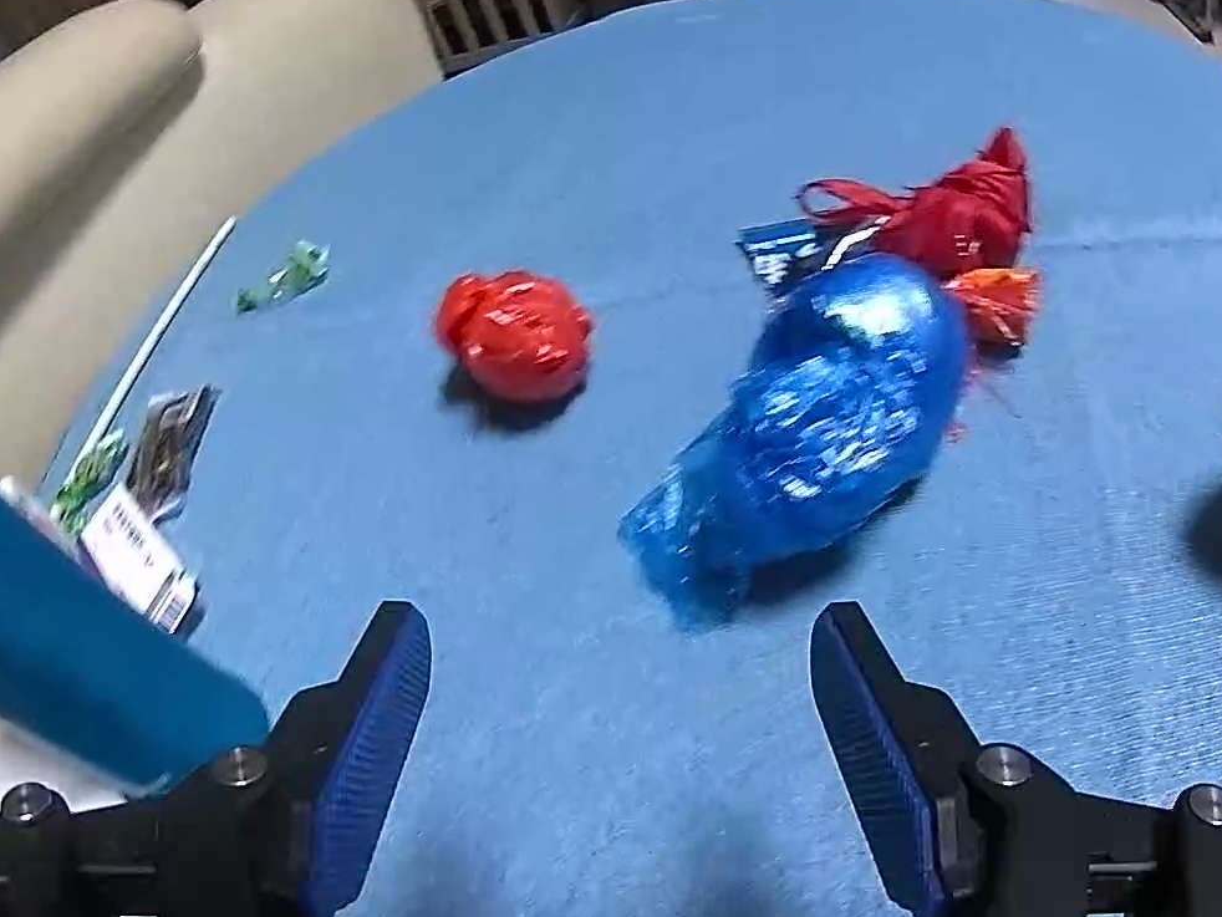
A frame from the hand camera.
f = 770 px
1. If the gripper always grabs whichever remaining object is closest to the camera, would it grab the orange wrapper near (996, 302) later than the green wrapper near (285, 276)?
no
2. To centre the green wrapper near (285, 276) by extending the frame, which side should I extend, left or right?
left
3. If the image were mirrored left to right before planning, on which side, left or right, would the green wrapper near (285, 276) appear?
right
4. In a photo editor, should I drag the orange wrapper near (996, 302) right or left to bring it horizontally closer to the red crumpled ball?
left
